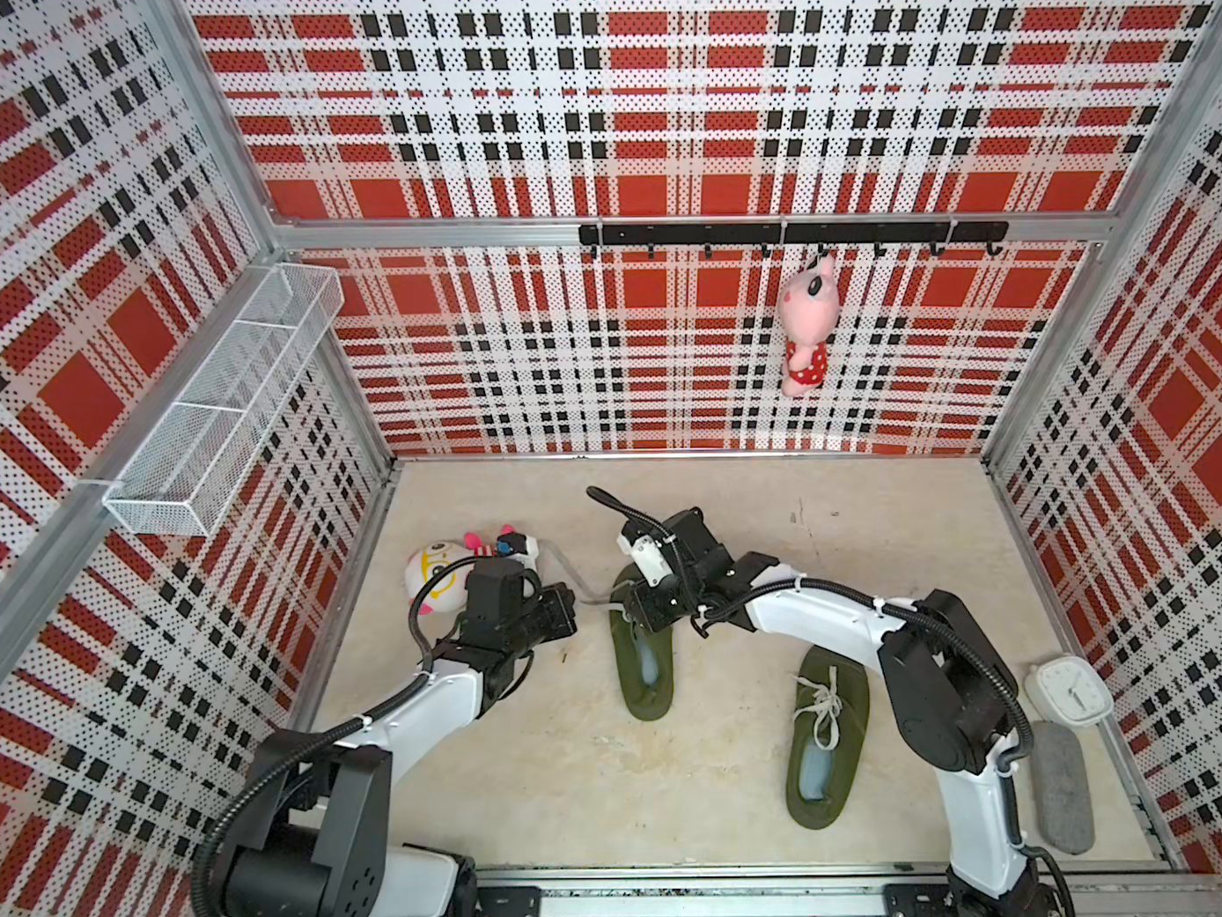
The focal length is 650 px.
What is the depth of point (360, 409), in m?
1.152
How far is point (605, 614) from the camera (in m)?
1.001
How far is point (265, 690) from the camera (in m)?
0.914
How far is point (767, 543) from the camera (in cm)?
111.6
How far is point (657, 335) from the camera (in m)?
1.084
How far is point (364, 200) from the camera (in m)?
0.897
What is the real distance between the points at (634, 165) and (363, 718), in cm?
75.2
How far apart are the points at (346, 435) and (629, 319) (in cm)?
55.5
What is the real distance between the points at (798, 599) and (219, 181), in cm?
89.9
